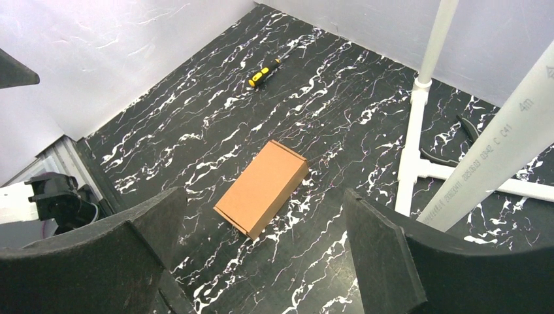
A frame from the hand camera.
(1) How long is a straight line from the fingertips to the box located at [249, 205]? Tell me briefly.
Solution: 39.1 cm from the fingertips.
